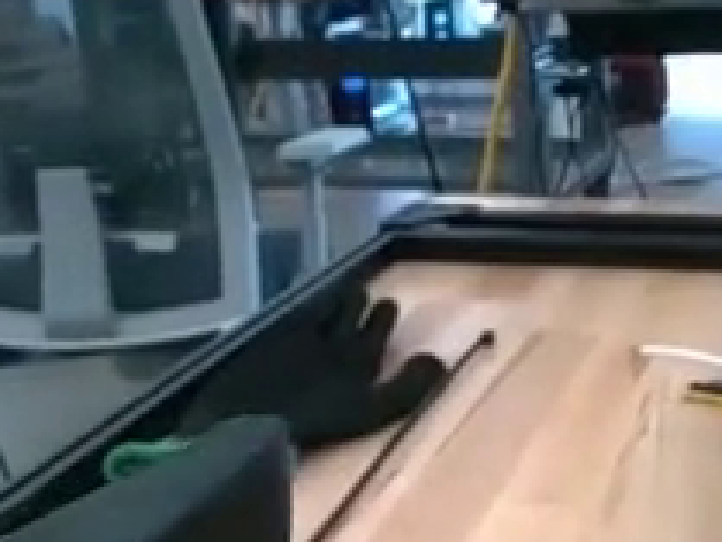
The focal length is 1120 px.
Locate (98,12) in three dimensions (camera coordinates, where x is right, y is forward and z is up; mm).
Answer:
(-375, 1792, 385)

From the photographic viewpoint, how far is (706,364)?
58.0 centimetres

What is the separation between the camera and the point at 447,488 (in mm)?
493

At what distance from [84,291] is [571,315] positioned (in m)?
1.314

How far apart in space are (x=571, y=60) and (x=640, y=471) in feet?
2.697

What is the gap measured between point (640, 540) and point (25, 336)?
62.64 inches

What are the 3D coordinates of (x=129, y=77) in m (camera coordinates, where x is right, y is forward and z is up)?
(-0.335, 1.813, 0.292)

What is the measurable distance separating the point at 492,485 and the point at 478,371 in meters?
0.126

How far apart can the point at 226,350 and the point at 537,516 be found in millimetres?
242

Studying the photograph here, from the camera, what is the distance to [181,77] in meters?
1.806

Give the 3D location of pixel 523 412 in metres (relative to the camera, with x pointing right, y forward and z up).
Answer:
(0.082, 0.554, -0.071)

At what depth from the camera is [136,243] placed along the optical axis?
6.149 ft

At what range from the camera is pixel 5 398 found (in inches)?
102.07

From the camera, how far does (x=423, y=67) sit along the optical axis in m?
3.469

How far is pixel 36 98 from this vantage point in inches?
72.05

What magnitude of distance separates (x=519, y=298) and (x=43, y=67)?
4.197ft

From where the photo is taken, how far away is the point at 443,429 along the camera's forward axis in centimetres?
55.0

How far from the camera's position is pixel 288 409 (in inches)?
22.26
